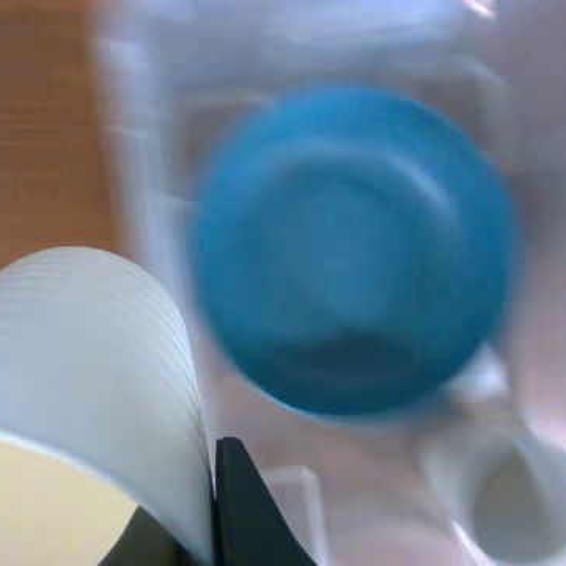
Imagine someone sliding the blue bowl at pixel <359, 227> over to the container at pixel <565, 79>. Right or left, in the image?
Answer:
right
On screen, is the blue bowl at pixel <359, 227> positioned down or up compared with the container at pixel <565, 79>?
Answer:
down
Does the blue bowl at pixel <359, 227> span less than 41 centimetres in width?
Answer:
yes
